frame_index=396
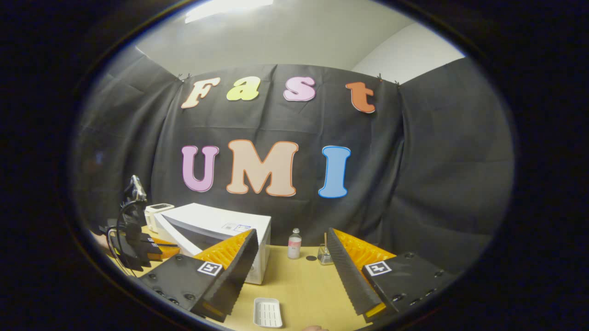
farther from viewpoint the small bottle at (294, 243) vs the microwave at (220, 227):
the small bottle
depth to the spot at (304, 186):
76.9 cm
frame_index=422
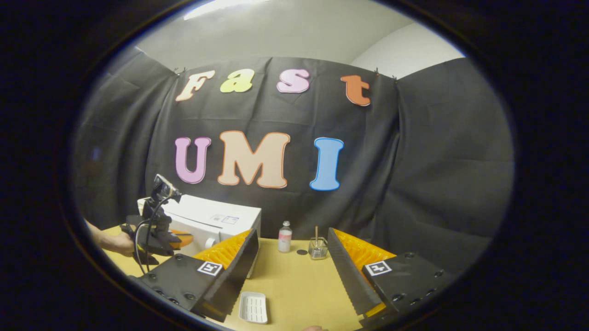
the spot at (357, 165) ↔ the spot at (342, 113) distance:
35.3 cm
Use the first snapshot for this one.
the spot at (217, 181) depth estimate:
74.3 cm
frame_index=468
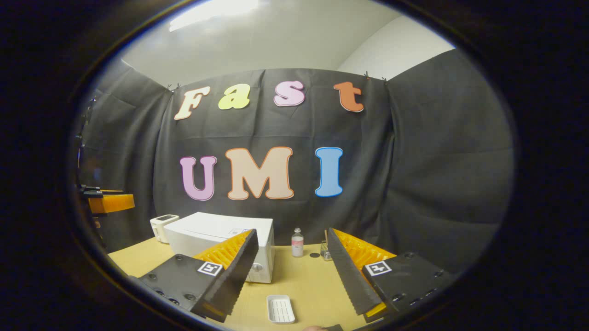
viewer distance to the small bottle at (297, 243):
65.2 cm
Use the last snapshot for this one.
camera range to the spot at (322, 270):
52.1 cm
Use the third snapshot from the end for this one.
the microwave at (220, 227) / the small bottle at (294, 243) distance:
35.3 cm
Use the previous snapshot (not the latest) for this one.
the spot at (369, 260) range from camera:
7.9 cm
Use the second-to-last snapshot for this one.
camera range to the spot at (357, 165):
77.9 cm
